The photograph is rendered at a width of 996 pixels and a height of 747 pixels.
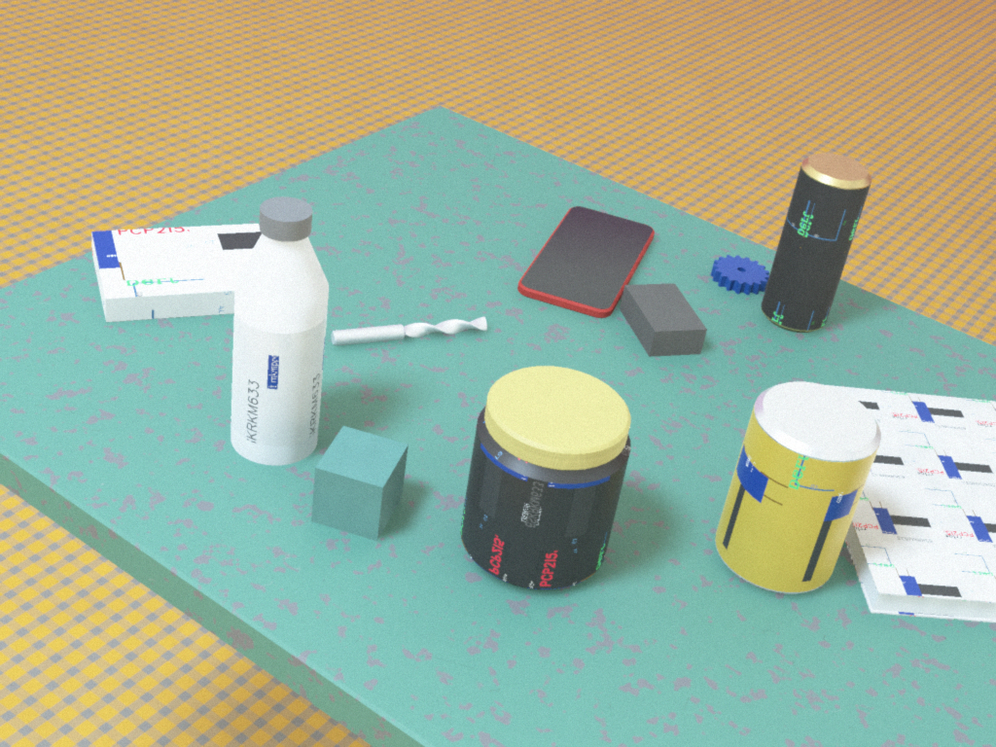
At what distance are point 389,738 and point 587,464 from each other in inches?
7.04

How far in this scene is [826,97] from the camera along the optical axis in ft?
10.454

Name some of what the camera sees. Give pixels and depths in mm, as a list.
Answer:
- jar [546, 477]: 741 mm
- box [170, 269]: 986 mm

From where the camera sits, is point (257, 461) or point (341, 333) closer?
point (257, 461)

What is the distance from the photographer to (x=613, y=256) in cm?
111.8

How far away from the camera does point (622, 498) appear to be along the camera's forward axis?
2.866 feet

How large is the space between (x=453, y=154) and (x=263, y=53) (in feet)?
6.003

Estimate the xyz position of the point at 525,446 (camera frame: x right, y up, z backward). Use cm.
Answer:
(1.5, -4.0, -73.7)

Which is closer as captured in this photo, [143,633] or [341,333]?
[341,333]

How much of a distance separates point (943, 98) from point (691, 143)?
808mm

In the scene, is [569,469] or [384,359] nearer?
[569,469]

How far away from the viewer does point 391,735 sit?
70.5cm

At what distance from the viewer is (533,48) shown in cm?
319.5

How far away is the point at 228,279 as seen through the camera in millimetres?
985

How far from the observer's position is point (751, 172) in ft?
9.150

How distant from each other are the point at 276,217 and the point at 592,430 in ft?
0.707

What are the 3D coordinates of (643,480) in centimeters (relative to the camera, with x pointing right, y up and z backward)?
(9.5, -7.0, -89.2)

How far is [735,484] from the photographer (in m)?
0.810
